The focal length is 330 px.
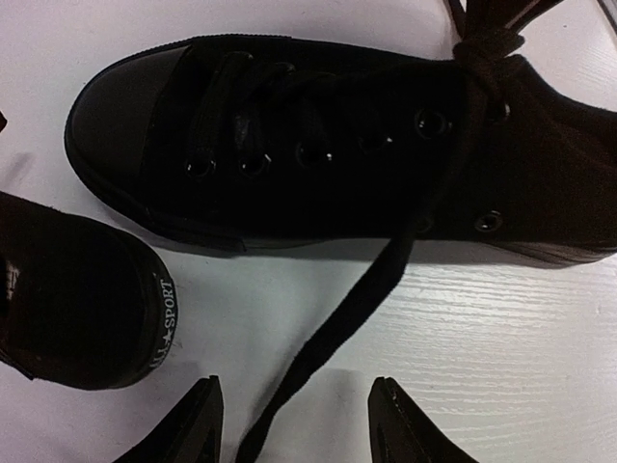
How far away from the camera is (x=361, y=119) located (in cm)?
8.3

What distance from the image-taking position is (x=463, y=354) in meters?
0.110

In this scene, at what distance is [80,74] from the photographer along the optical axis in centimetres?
16.4

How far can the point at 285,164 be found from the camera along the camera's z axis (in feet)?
0.284

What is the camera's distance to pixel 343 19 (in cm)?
15.7

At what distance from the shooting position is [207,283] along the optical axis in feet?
0.407

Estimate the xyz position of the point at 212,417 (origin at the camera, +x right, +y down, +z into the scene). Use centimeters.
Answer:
(-2.6, 5.7, 8.4)

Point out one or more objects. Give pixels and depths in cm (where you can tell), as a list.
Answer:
- shoe (318, 145): 8.5 cm
- loose black lace (386, 280)

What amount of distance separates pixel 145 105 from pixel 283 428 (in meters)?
0.124

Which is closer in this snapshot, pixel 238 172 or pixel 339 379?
pixel 238 172

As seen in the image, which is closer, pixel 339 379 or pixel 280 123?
pixel 280 123

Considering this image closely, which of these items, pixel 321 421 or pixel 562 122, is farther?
pixel 321 421

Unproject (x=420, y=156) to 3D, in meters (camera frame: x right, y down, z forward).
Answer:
(0.031, -0.018, 0.080)

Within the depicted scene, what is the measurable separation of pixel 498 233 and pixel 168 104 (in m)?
0.107

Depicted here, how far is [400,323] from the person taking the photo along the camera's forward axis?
0.378ft

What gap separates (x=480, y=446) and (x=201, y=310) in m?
0.128

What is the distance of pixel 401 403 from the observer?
74mm
